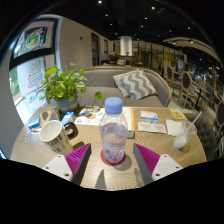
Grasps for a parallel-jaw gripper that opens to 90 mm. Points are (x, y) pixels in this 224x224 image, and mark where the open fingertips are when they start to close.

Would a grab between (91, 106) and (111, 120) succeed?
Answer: No

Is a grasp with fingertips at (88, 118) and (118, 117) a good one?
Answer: No

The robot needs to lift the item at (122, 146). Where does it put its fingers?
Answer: [[98, 118], [129, 118]]

